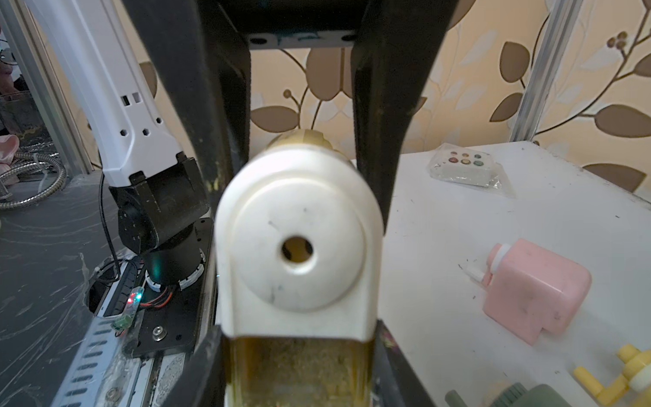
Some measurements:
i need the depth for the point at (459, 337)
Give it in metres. Roughly 0.328 m from the viewpoint.
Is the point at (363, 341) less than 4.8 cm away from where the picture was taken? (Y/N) N
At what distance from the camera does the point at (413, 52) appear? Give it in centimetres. Maybe 7.8 cm.
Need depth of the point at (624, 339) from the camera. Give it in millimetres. About 331 mm from the camera.
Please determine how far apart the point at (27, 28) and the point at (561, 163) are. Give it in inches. approx 40.8 in
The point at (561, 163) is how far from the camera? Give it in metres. Somewhere near 0.641 m.
